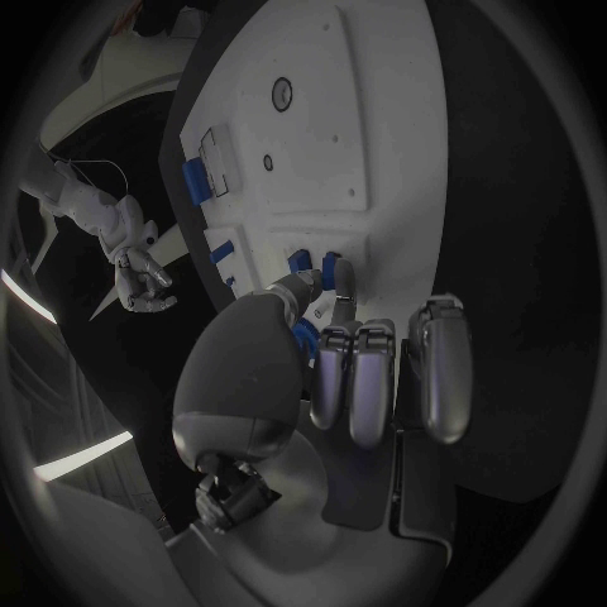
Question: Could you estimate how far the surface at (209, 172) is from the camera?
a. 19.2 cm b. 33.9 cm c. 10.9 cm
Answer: a

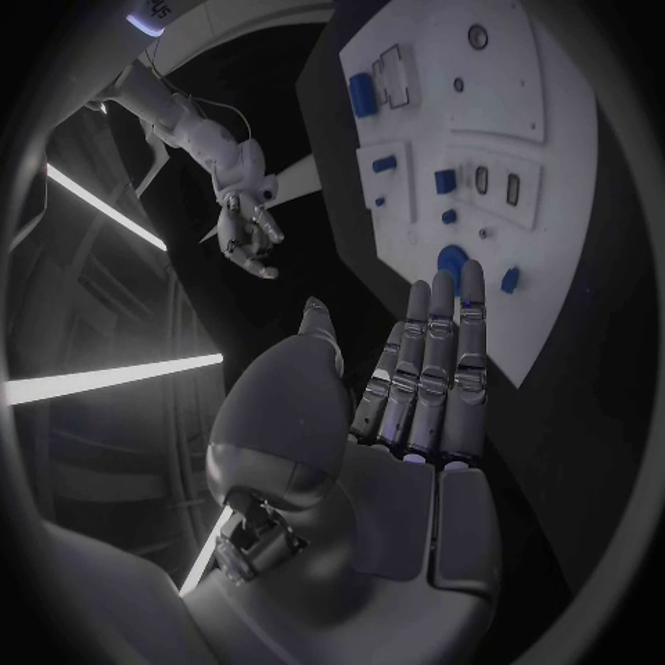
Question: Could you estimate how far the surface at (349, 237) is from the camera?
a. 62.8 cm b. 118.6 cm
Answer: a

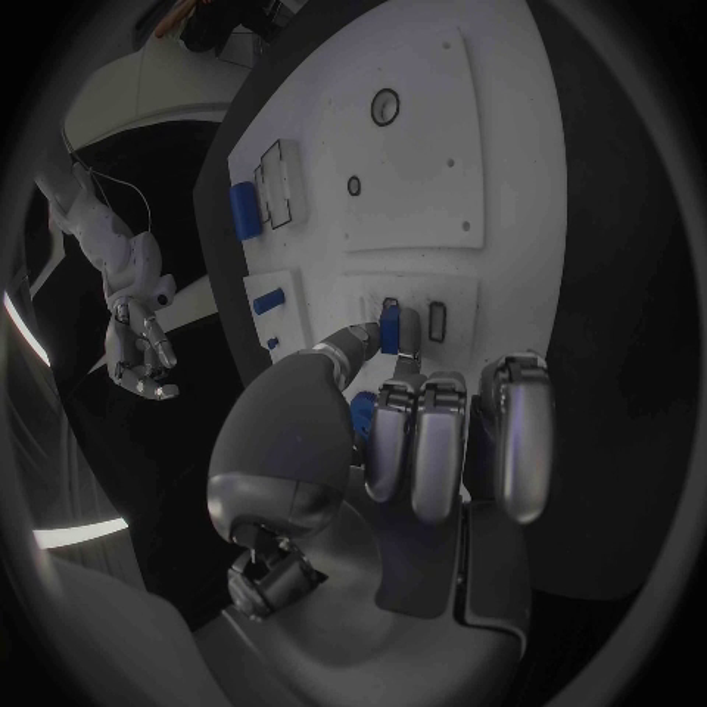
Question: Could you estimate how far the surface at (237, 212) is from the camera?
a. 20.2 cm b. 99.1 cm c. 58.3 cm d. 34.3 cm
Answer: a

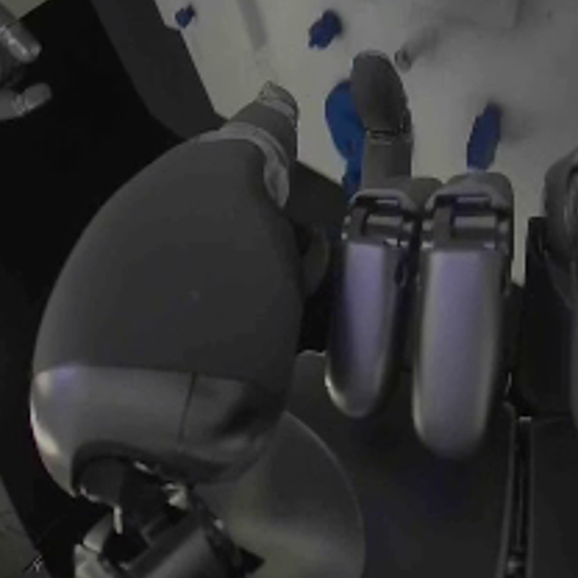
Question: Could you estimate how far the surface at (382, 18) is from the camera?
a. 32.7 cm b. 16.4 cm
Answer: b

